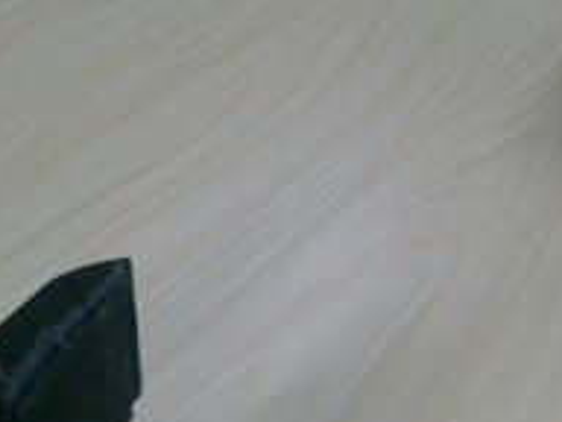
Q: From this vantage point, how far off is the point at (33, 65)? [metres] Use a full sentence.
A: Relative to the camera, the point at (33, 65) sits at a depth of 0.35 meters.
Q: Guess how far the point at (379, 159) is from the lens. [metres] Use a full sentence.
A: Seen from the camera, the point at (379, 159) lies at a depth of 0.33 meters.
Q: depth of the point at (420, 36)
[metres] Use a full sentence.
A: The range from the camera to the point at (420, 36) is 0.40 meters.
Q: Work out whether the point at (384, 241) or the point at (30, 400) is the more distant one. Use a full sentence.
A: Measured from the camera, the farther of the point at (384, 241) and the point at (30, 400) is the point at (384, 241).
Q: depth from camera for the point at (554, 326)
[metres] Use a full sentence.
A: In camera coordinates, the point at (554, 326) has a depth of 0.27 meters.
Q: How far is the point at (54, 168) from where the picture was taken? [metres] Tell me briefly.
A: The point at (54, 168) sits 0.31 meters from the camera.
